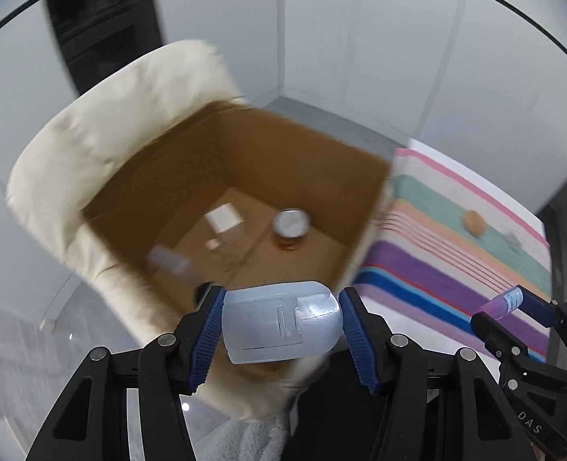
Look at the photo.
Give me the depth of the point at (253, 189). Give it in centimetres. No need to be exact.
48
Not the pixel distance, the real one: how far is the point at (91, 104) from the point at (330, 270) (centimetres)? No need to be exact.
52
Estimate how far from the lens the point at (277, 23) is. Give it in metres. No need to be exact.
1.01
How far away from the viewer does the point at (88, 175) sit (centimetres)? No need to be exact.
30
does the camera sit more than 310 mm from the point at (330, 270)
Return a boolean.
True
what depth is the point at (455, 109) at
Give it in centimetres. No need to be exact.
87
